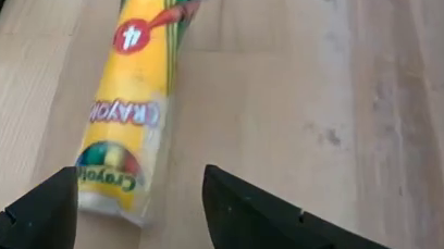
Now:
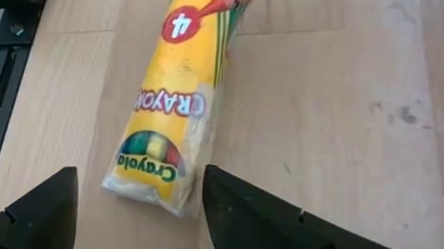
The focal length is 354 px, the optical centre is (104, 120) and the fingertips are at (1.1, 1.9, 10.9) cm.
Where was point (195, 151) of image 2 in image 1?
[153, 160]
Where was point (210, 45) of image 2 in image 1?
[161, 56]
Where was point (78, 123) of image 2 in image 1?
[29, 127]
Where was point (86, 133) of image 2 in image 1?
[36, 138]
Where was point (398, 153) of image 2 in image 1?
[325, 172]
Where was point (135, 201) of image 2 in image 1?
[89, 213]
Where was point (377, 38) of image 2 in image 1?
[312, 64]
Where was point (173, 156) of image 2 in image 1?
[132, 165]
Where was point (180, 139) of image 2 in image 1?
[137, 148]
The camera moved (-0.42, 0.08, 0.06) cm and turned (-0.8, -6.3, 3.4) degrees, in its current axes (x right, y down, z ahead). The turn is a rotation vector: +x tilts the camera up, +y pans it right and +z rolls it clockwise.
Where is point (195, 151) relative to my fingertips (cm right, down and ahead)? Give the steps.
Same point in image 1: (153, 160)
Lens distortion: small
With the camera's turn undone = (153, 160) rotated by (0.8, 6.3, -3.4) degrees = (196, 152)
Shift in x = 196 - 195 = 1 px, too small to triangulate
Depth ≈ 10.9 cm
Right of the camera = (x - centre x) · depth / focal length = (195 - 104) · 10.9 / 354 = 2.8 cm
Down from the camera = (y - centre y) · depth / focal length = (151 - 120) · 10.9 / 354 = 1.0 cm
Offset = (right, down, depth) - fingertips = (2.8, 1.0, 10.9) - (1.1, 1.9, 10.9) = (1.7, -0.9, 0.0) cm
Between the fingers? yes
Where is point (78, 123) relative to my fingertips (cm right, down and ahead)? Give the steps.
Same point in image 1: (29, 127)
Lens distortion: small
With the camera's turn undone = (29, 127) rotated by (0.8, 6.3, -3.4) degrees = (69, 125)
Shift in x = 69 - 78 = -9 px, too small to triangulate
Depth ≈ 15.5 cm
Right of the camera = (x - centre x) · depth / focal length = (78 - 104) · 15.5 / 354 = -1.1 cm
Down from the camera = (y - centre y) · depth / focal length = (123 - 120) · 15.5 / 354 = 0.1 cm
Offset = (right, down, depth) - fingertips = (-1.1, 0.1, 15.5) - (1.1, 1.9, 10.9) = (-2.2, -1.8, 4.6) cm
Between the fingers? no
